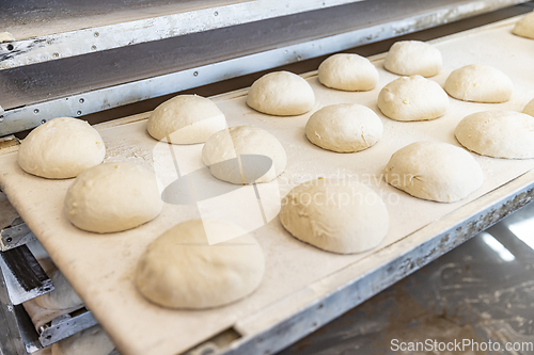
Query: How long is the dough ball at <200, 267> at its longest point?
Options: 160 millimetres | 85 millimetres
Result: 160 millimetres
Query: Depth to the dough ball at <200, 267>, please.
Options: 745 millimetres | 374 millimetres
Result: 745 millimetres
